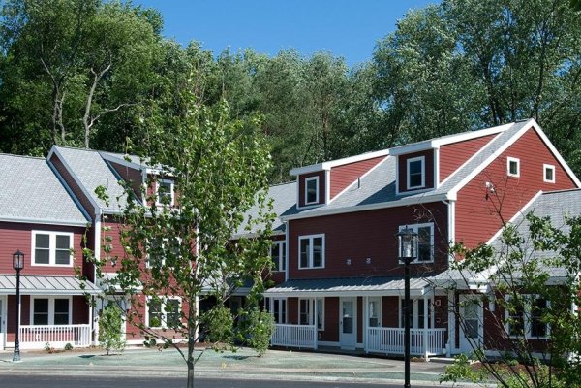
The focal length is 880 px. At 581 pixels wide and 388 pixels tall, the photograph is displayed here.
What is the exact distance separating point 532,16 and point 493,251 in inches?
1842

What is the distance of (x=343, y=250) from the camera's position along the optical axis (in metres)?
40.1

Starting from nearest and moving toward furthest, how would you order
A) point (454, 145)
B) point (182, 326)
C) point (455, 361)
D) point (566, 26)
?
1. point (455, 361)
2. point (182, 326)
3. point (454, 145)
4. point (566, 26)

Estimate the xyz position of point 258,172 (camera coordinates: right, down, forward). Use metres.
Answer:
(-0.47, -0.32, 12.75)

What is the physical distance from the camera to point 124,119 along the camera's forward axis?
64438 mm

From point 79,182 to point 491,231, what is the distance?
19.9 m

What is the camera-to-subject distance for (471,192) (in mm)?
35906

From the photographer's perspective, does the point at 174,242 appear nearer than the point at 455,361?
No

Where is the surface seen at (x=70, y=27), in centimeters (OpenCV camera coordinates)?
(-1491, -1124, 5953)

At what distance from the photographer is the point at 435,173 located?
3634 cm

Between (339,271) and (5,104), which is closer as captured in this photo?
(339,271)

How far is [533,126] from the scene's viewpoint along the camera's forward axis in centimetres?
3900

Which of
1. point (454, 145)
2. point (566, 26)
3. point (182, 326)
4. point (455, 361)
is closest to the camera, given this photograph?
point (455, 361)

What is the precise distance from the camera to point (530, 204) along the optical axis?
3819 centimetres

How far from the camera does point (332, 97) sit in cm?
7006

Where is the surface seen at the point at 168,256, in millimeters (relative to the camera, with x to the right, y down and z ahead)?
(-1677, 855, 12039)

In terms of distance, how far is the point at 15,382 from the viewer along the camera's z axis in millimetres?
25234

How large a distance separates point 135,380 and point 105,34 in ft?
130

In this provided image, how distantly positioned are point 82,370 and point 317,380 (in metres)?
8.06

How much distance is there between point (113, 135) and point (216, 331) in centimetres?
5479

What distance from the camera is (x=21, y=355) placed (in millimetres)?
36375

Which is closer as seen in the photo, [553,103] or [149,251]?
[149,251]

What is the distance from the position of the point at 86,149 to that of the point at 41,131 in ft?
49.2
